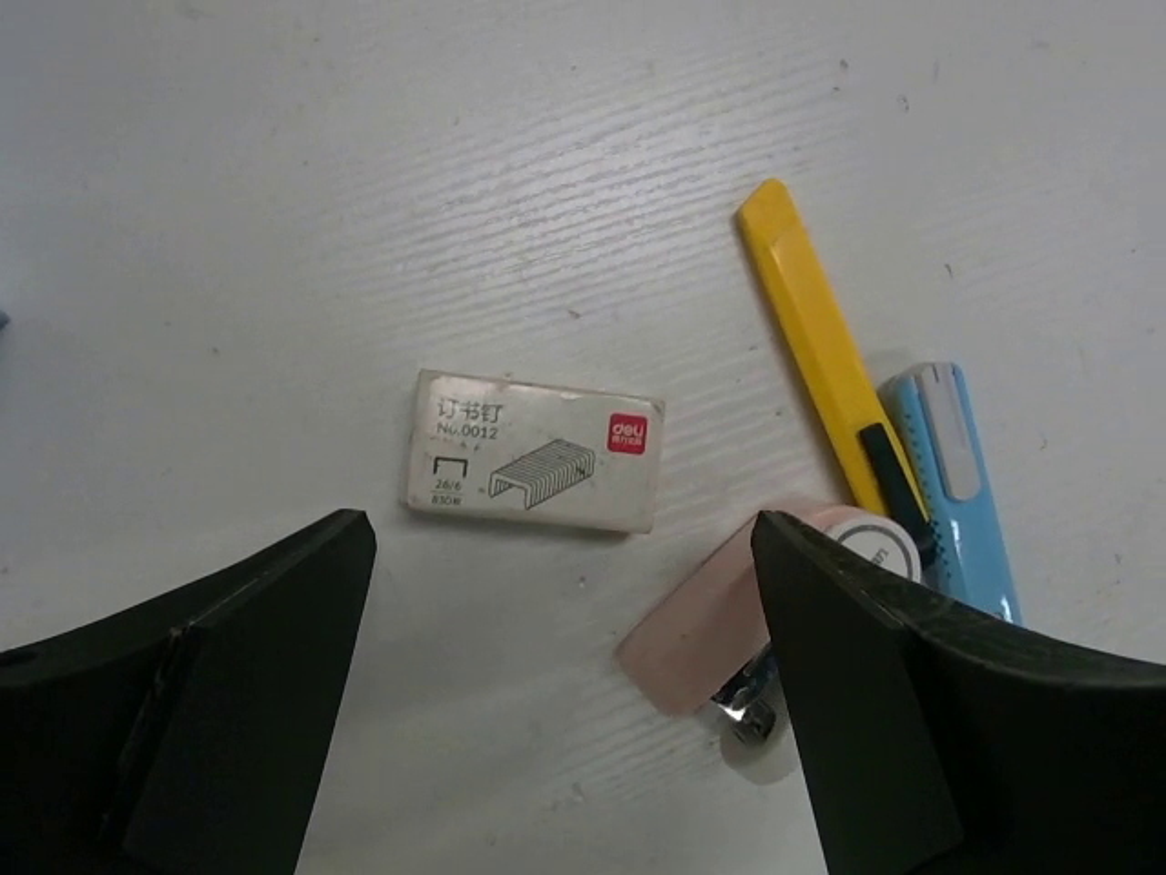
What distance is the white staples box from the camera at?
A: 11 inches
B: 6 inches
B
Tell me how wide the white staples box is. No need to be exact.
1 inch.
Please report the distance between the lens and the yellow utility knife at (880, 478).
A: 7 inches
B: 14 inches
A
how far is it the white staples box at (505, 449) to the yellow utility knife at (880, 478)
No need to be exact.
4 inches.
